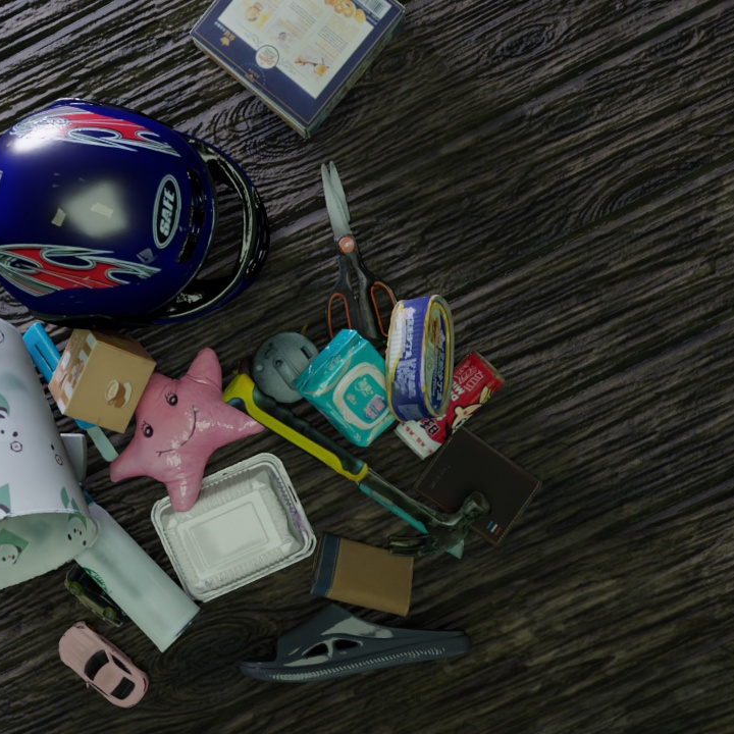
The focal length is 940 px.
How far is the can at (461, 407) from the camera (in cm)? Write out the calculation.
Opposite edges: (408, 447), (491, 364)
Real size parallel to the image plane ≈ 13.6 cm
Size in pixels = √((491 − 408)² + (447 − 364)²) = 117 px
Depth = focal length × real size / size in pixels = 940 × 13.6 / 117 = 109.3 cm
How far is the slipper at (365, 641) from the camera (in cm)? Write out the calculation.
Opposite edges: (242, 672), (464, 632)
Real size parallel to the image plane ≈ 26.1 cm
Size in pixels = √((464 − 242)² + (672 − 632)²) = 226 px
Depth = focal length × real size / size in pixels = 940 × 26.1 / 226 = 108.6 cm
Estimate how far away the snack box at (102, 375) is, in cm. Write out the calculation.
Opposite edges: (119, 335), (81, 419)
Real size parallel to the image plane ≈ 10.7 cm
Size in pixels = √((119 − 81)² + (419 − 335)²) = 92 px
Depth = focal length × real size / size in pixels = 940 × 10.7 / 92 = 109.3 cm
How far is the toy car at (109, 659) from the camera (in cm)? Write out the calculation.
Opposite edges: (64, 633), (142, 698)
Real size parallel to the image plane ≈ 12.3 cm
Size in pixels = √((142 − 64)² + (698 − 633)²) = 102 px
Depth = focal length × real size / size in pixels = 940 × 12.3 / 102 = 113.4 cm
